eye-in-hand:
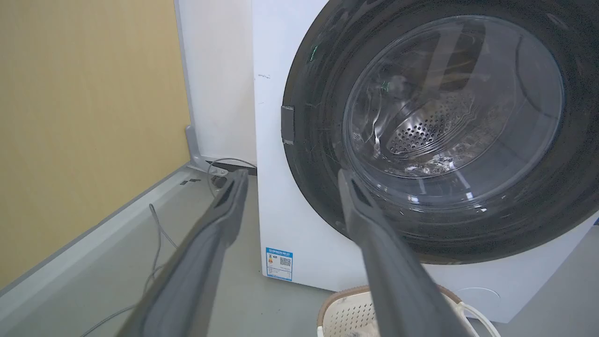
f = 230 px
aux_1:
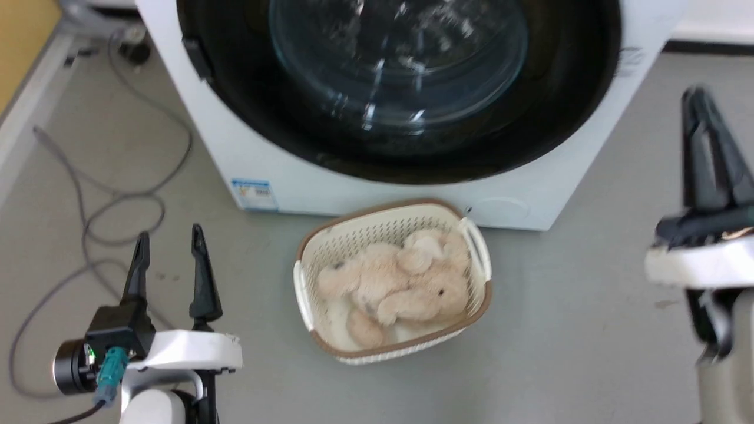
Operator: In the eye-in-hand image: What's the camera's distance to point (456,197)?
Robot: 40.7 cm
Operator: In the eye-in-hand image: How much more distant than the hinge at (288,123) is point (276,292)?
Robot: 24.4 cm
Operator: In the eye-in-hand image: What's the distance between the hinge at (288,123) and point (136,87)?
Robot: 68.5 cm
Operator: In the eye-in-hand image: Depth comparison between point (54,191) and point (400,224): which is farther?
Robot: point (54,191)
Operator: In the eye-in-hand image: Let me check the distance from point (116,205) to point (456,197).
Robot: 96.2 cm
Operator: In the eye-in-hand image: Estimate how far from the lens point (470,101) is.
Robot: 36.3 cm
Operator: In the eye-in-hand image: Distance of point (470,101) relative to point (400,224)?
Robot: 23.8 cm
